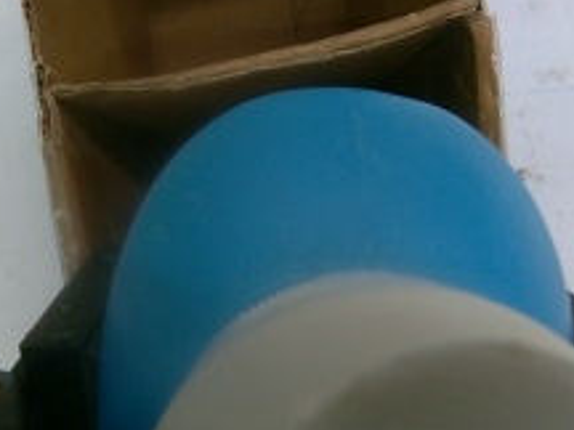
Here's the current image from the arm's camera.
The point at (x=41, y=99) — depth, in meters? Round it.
0.12 meters

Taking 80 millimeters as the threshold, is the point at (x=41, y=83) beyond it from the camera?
Yes

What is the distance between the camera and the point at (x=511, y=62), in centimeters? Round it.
29 centimeters

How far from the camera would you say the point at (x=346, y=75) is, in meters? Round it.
0.15 meters

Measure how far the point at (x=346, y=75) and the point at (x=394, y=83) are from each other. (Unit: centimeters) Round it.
3 centimeters

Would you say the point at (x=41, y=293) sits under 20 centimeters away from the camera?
No

